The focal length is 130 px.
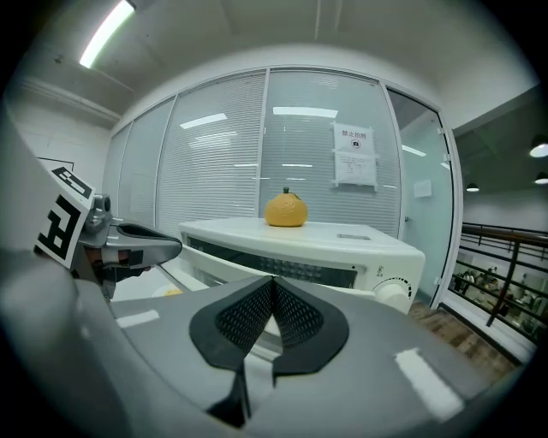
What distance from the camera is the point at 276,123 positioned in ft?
2.751

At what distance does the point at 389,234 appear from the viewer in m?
0.760

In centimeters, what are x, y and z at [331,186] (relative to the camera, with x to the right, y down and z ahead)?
(38.2, -19.5, 80.9)

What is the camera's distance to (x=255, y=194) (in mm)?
870

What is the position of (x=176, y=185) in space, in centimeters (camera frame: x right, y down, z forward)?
(-87.3, -26.8, 97.2)

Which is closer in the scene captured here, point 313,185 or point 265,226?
point 265,226

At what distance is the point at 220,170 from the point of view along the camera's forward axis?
2.973 ft

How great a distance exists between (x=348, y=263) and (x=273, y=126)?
1016mm

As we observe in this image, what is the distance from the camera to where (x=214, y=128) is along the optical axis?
2.950ft

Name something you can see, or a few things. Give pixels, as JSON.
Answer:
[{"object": "knobs", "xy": [391, 295]}]

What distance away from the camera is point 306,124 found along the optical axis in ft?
2.647

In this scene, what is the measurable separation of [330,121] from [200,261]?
1.104 metres

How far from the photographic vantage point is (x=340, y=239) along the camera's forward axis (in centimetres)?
16.3

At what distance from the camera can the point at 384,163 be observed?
2.416 ft

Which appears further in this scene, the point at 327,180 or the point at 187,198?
the point at 187,198

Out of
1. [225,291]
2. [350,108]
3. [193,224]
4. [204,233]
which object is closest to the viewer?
[225,291]

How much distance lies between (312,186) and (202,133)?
102.0cm

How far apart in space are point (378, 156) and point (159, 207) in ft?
6.338
